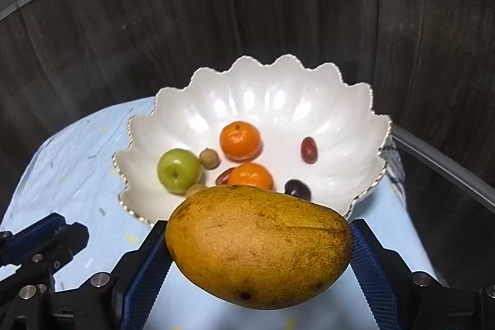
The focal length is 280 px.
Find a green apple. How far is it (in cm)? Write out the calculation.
Position in the image: (177, 168)
Opposite edges: (164, 153), (192, 185)
Size in the image = sqrt((192 - 164)^2 + (185 - 153)^2) = 43 px
Physical size: about 4.5 cm
Distance from the camera = focal length * physical size / size in the image = 280 * 4.5 / 43 = 29.3 cm
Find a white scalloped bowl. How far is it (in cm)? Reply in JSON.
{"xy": [291, 101], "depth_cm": 36.2}
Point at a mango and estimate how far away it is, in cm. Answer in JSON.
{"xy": [259, 249], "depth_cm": 8.9}
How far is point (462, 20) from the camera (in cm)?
22.6
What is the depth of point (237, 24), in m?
0.630
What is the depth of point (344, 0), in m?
0.351
